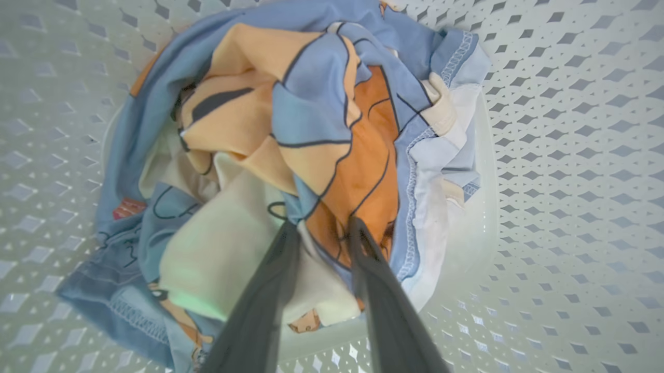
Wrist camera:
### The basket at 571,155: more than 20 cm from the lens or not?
Nope.

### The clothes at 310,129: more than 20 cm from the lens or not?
Nope.

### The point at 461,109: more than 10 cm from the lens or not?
Yep.

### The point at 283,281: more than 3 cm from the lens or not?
Yep.

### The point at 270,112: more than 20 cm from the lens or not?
Nope.

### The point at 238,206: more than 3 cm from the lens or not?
Yep.

